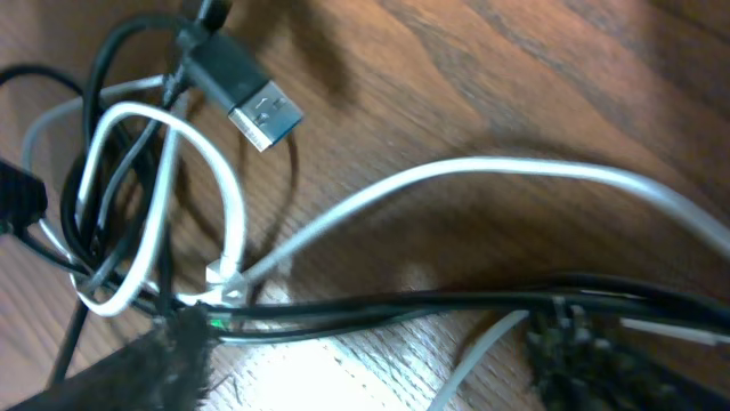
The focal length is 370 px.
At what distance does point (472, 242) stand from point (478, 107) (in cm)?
3.7

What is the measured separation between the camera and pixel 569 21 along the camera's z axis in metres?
0.094

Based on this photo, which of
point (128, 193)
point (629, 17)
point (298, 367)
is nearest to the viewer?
point (629, 17)

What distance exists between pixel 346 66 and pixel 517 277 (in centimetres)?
7.9

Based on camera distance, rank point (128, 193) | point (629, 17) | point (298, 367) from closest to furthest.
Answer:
point (629, 17) < point (298, 367) < point (128, 193)

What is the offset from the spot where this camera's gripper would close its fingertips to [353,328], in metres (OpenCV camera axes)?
(-0.002, 0.003, 0.017)

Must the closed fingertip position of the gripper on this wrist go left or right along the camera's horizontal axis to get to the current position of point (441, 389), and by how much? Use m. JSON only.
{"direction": "right", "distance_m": 0.023}

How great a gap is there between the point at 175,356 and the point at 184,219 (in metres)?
0.062

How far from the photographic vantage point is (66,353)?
0.154 metres

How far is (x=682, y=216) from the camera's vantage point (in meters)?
0.087

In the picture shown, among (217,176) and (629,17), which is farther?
(217,176)

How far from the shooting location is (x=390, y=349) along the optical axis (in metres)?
0.110

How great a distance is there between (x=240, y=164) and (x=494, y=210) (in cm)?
8.3

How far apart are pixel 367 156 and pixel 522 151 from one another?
43 mm

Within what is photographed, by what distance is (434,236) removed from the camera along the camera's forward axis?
106mm

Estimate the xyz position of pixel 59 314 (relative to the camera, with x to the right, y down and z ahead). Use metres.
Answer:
(-0.129, 0.047, 0.157)

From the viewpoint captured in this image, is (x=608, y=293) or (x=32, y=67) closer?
(x=608, y=293)

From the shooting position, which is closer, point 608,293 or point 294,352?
point 608,293

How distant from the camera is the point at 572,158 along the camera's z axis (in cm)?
9.4

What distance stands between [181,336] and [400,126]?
0.080 m

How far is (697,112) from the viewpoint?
8.6 cm

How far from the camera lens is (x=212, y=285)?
0.417 feet

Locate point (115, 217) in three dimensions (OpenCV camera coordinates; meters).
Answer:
(-0.097, 0.005, 0.144)

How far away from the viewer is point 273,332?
0.397 feet

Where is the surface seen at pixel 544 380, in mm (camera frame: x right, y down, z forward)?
(43, 41, 86)

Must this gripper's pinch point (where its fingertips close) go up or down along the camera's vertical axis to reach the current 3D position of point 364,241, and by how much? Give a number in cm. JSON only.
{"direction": "up", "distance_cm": 2.3}

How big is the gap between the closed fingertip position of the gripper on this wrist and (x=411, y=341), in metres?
0.021
